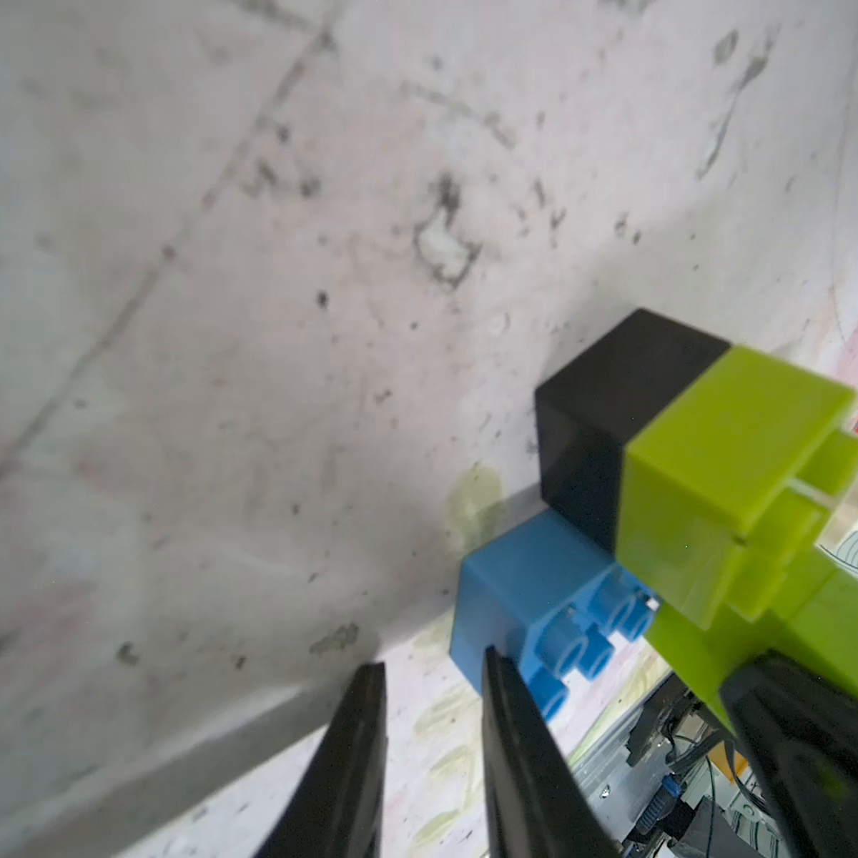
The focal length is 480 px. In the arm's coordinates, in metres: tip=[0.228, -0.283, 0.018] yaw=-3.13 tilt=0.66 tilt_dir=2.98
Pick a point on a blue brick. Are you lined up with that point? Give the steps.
Blue brick: at (547, 594)
Where the gripper would land if it went straight down: (410, 656)
Gap right in the image ≈ 0.020 m
Gap up in the image ≈ 0.020 m
Image right, in the arm's axes = (cos(yaw), sin(yaw)) = (cos(-3.13), sin(-3.13)) = (-1.000, -0.012)
Image up, in the arm's axes = (-sin(yaw), cos(yaw)) = (0.012, -1.000)
Move = gap right × image right + gap up × image up = 0.020 × (-1.000, -0.012) + 0.020 × (0.012, -1.000) = (-0.020, -0.020) m
New position = tip + move = (0.228, -0.283) + (-0.020, -0.020) = (0.208, -0.303) m
Length of the move = √((-0.020)² + (-0.020)²) = 0.028 m
Lined up (within 0.02 m)? 0.028 ≥ 0.02, so no
